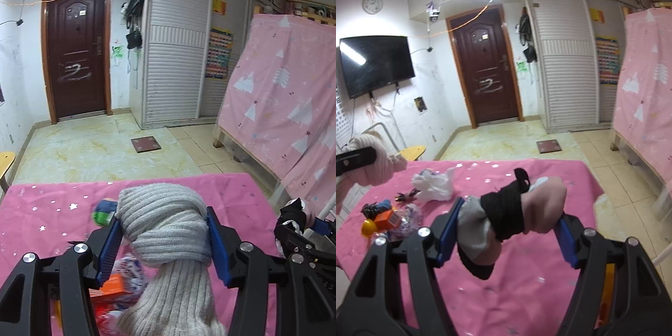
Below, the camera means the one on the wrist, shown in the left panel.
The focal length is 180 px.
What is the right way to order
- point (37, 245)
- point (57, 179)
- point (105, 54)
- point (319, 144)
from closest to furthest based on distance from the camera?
point (37, 245)
point (319, 144)
point (57, 179)
point (105, 54)

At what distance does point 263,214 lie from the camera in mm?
327

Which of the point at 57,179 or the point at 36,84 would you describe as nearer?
the point at 57,179

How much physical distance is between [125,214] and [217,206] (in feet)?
0.89

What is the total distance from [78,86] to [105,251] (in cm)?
259.2

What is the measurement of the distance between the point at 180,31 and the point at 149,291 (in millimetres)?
2114

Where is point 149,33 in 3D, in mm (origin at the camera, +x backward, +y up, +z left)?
(-1455, 1349, 173)

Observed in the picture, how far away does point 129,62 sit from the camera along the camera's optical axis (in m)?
2.05

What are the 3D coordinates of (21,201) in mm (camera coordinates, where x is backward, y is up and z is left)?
(-284, -70, 304)

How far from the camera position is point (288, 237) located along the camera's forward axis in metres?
0.15

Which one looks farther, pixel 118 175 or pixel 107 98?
pixel 107 98

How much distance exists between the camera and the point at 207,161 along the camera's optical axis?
1.76 meters

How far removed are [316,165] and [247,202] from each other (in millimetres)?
1029

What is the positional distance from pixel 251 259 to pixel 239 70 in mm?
1798

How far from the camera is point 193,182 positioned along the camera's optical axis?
1.257 ft

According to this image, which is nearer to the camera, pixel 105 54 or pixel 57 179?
pixel 57 179

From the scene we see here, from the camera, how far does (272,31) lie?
1037 mm

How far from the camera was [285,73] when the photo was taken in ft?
3.51

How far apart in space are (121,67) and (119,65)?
0.04m

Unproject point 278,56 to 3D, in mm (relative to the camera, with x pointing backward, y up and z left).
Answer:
(-1063, 902, -907)

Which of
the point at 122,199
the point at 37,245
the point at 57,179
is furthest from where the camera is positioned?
the point at 57,179

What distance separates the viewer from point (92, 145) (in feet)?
5.99

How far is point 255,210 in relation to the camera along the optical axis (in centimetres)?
33.5
